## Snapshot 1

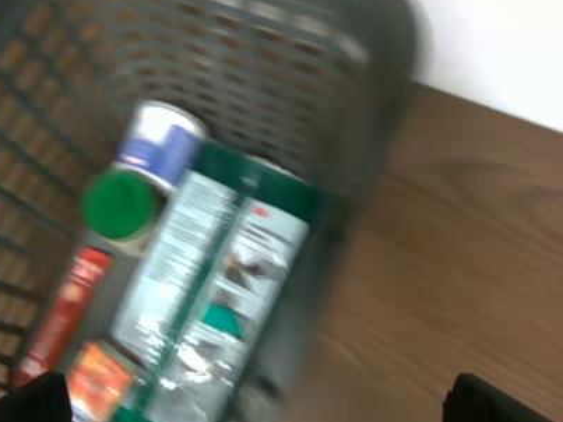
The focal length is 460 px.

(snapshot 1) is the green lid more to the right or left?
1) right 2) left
2
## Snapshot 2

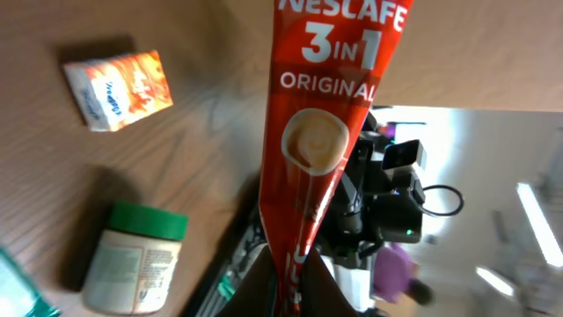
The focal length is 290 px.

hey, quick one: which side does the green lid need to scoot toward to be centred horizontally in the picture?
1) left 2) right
2
